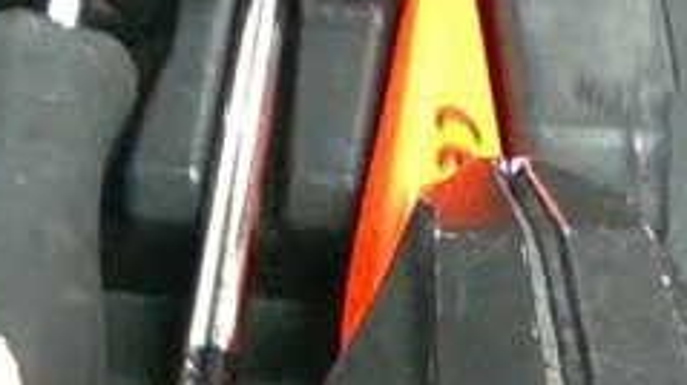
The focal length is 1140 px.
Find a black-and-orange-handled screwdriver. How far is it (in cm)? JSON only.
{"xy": [435, 130], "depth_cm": 11.2}
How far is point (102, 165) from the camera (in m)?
0.11
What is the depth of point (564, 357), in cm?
6.6
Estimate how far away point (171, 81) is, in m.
0.12
